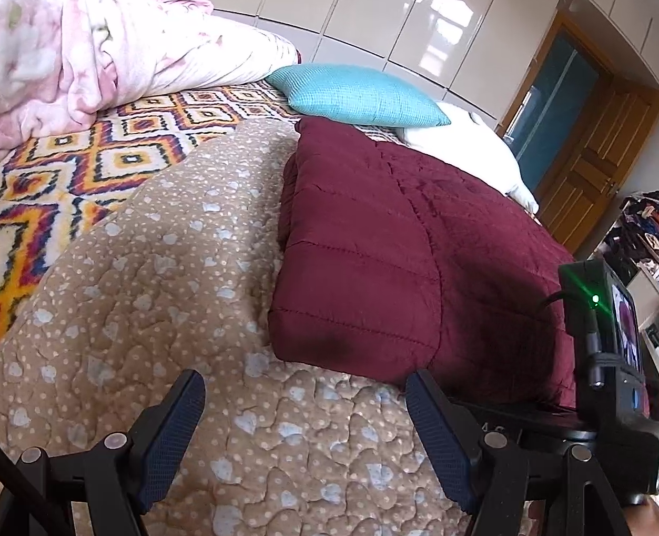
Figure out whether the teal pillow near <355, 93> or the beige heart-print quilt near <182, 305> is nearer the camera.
The beige heart-print quilt.

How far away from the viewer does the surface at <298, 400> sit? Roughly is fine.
Around 188 millimeters.

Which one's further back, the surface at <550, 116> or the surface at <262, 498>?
The surface at <550, 116>.

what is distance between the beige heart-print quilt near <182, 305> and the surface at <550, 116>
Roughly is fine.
Around 3622 millimeters.

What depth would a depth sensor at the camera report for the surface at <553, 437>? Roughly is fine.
Around 115 millimeters.

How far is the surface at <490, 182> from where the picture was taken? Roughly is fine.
Around 854 millimeters.

